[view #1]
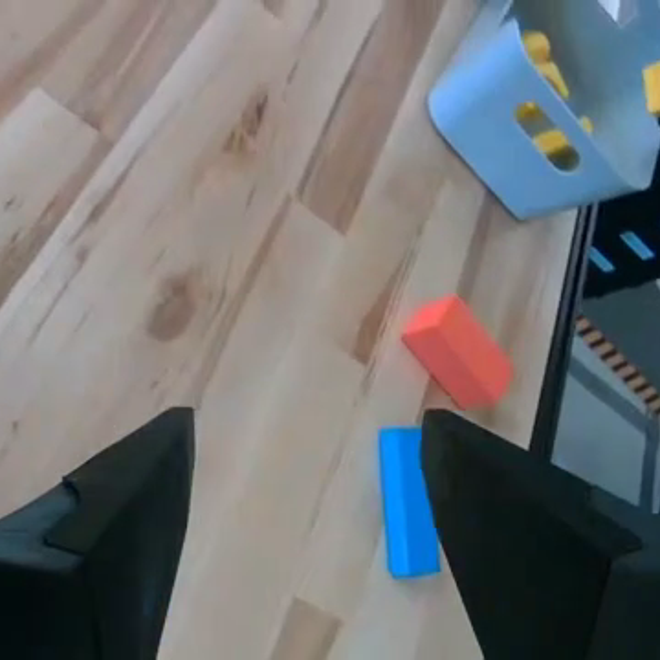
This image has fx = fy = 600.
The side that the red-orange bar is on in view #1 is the right.
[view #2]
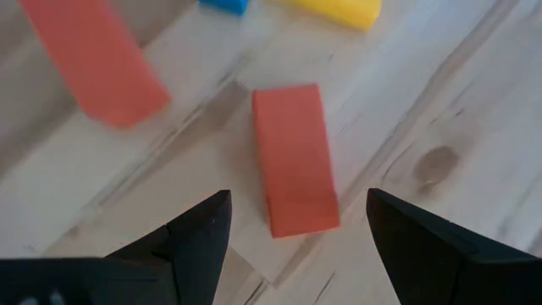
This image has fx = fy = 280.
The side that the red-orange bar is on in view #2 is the left.
